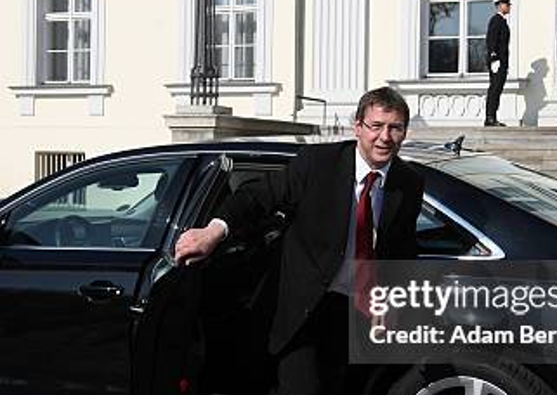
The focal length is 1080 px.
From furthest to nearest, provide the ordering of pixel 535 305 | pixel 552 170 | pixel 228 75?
pixel 228 75
pixel 552 170
pixel 535 305

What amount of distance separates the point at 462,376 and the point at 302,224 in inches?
32.0

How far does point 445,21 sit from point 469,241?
12336 mm

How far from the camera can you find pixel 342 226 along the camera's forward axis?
388 centimetres

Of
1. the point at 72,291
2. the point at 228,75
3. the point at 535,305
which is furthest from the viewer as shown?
the point at 228,75

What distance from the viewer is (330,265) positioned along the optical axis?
3.85 metres

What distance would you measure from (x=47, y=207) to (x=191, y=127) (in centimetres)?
815

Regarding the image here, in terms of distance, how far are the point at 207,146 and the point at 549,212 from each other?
150 centimetres

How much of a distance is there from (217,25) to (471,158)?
12.6 meters

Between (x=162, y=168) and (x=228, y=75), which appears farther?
(x=228, y=75)

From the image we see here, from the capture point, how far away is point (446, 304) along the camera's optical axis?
3996mm

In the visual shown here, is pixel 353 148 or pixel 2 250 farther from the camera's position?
pixel 2 250

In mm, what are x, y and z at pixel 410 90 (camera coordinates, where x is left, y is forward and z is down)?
(-1920, 15738, -1556)

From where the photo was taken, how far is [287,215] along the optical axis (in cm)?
401

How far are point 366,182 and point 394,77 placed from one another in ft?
39.9

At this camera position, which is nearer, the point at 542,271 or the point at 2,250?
the point at 542,271

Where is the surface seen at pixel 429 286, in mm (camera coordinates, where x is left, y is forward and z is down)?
(-561, 4025, 332)

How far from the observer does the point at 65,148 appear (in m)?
17.6

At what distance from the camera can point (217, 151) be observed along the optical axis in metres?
4.69

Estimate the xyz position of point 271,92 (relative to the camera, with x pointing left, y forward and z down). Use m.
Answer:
(0.11, 16.53, -1.61)

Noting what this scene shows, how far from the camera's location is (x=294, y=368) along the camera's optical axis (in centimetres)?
390

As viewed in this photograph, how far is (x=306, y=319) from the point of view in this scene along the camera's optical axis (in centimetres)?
383

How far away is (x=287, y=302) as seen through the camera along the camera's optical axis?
388 centimetres
